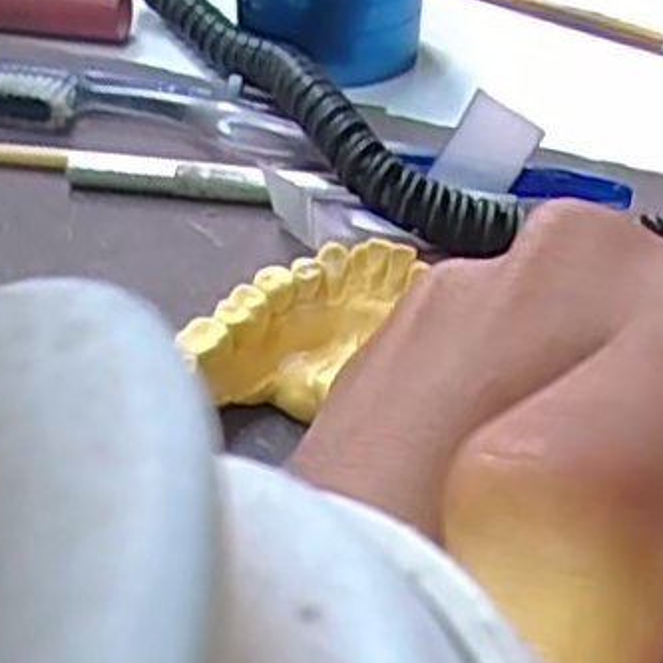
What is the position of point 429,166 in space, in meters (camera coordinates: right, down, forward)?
(0.026, -0.044, 0.326)

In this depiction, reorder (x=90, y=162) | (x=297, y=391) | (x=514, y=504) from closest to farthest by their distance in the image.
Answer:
(x=514, y=504) → (x=297, y=391) → (x=90, y=162)

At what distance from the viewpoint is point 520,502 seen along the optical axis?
3.82 inches

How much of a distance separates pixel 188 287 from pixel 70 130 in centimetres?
8.4

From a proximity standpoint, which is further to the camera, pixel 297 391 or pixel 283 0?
pixel 283 0

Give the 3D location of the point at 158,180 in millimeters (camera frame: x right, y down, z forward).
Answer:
(-44, -39, 317)

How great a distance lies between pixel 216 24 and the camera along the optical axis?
0.38 metres

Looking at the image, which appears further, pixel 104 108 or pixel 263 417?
pixel 104 108

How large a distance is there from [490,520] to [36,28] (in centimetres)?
33.5

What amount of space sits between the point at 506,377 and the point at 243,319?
0.13 m

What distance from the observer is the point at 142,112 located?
34.9cm

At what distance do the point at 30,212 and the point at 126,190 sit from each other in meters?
0.03

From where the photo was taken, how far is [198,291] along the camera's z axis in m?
0.29

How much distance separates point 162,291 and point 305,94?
0.233ft

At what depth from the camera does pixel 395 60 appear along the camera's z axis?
1.261ft

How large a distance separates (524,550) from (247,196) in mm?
227

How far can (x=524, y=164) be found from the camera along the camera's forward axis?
313 millimetres

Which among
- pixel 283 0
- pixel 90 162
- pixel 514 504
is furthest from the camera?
pixel 283 0

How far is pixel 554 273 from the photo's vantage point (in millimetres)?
136

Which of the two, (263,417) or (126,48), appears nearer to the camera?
(263,417)

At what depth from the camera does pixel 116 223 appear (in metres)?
0.31

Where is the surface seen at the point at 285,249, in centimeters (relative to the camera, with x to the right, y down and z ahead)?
(-1.1, -2.0, 30.8)

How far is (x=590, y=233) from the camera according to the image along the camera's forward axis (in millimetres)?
140
